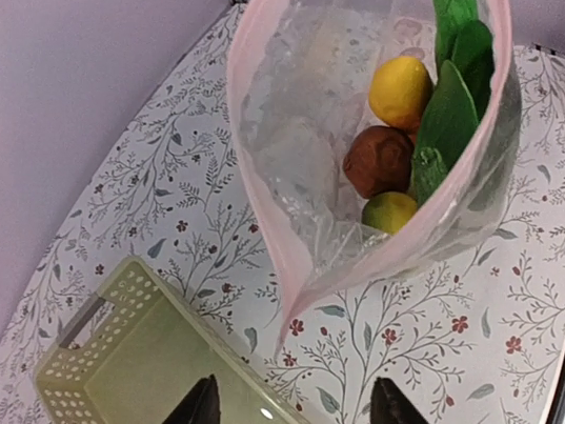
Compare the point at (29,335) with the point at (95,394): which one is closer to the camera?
the point at (95,394)
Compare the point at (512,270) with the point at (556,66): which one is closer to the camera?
the point at (512,270)
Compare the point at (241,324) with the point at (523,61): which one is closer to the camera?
the point at (241,324)
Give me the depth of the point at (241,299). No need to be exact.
around 39 cm
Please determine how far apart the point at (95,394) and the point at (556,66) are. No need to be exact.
around 82 cm
